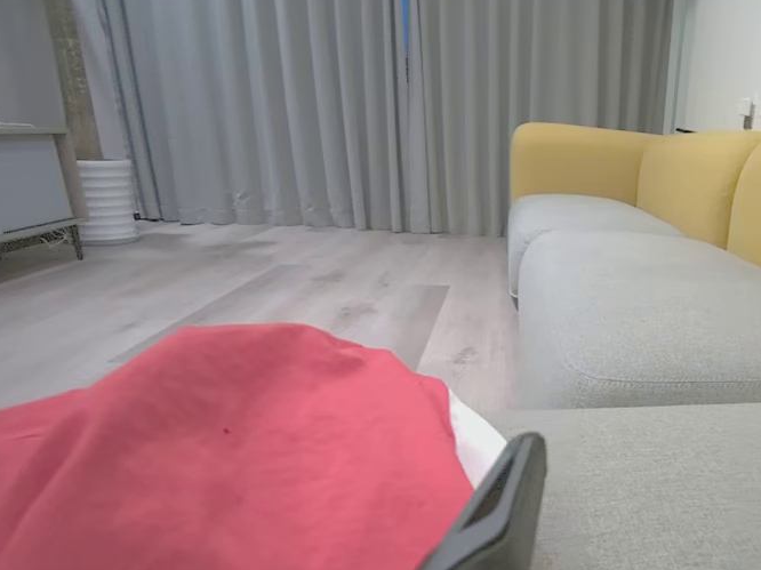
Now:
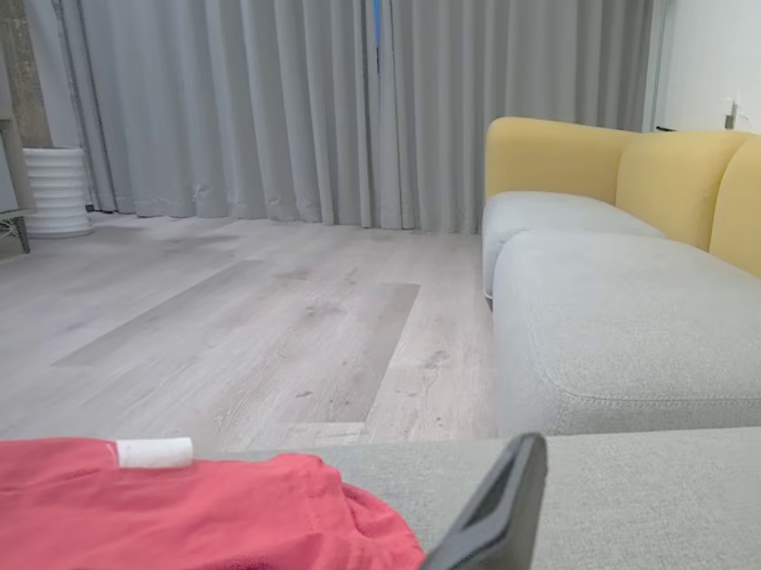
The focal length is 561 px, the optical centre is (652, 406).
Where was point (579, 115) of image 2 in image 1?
[602, 119]
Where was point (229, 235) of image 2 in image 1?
[267, 241]
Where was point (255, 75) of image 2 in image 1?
[291, 87]
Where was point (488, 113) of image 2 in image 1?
[513, 119]
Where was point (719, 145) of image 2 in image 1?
[736, 145]
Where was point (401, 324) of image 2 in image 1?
[431, 323]
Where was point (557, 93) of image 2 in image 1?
[579, 97]
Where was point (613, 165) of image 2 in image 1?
[633, 167]
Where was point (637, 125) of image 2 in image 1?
[657, 127]
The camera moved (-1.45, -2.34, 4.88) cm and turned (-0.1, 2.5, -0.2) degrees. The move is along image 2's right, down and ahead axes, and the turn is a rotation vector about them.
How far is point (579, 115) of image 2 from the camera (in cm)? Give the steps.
Same point in image 1: (602, 119)
Lens distortion: small
With the camera's turn undone = (602, 119) rotated by (0.1, -2.5, 0.2) degrees = (578, 116)
Disparity in x = 578 - 579 = -1 px, too small to triangulate
Estimated depth ~ 325.5 cm
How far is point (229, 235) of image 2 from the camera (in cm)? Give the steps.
Same point in image 1: (267, 241)
Lens distortion: too large to triangulate
Estimated depth ~ 256.4 cm
